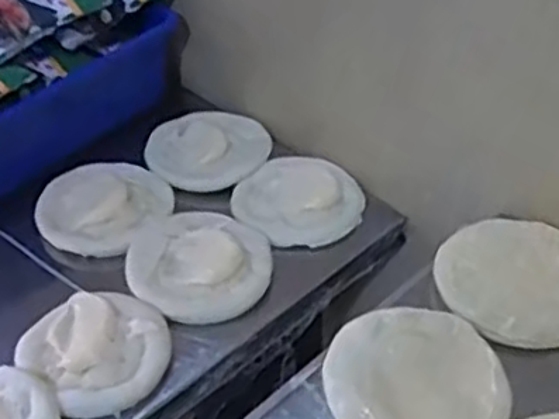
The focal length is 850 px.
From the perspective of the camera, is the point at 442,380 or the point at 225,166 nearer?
the point at 442,380

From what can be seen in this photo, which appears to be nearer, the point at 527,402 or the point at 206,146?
the point at 527,402

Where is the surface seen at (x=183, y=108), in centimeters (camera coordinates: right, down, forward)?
(-12.4, -12.8, 111.0)

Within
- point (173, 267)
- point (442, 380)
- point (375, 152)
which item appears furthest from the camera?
point (375, 152)

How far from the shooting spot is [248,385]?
85.4 centimetres

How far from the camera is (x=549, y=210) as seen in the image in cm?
82.1

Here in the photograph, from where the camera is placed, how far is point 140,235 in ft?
3.033

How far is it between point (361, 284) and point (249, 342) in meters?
0.172

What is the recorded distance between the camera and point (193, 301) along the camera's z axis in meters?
0.839

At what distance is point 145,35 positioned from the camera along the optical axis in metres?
1.056

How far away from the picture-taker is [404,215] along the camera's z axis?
0.982 m

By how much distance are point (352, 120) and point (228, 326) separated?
304mm

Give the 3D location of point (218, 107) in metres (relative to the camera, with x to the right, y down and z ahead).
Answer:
(-0.080, -0.133, 1.134)

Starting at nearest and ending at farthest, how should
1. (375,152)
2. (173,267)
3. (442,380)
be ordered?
(442,380) < (173,267) < (375,152)

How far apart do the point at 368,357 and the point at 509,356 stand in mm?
142

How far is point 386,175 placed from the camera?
983mm

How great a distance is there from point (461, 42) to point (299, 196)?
247mm

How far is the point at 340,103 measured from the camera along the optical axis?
1.010 m

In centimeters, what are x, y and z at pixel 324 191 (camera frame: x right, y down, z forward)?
(5.1, -1.9, 98.6)

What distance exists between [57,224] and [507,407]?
0.525 meters

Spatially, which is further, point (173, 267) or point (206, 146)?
point (206, 146)

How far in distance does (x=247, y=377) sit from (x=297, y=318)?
8.5 cm

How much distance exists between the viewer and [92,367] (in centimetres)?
78.6
